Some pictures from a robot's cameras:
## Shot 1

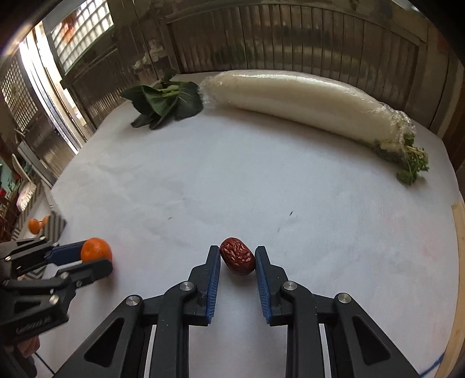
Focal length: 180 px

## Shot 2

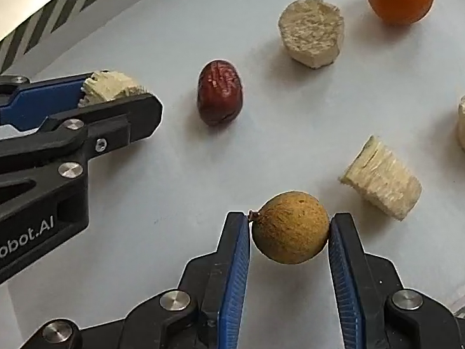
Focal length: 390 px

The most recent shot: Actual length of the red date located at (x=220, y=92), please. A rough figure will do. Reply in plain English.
0.03m.
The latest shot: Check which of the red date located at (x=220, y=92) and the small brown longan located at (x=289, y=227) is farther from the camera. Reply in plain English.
Farther: the red date
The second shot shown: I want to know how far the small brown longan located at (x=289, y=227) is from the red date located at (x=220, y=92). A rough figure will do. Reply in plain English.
Around 0.07m.
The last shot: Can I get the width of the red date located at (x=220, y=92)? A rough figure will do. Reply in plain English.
I'd estimate 0.02m.
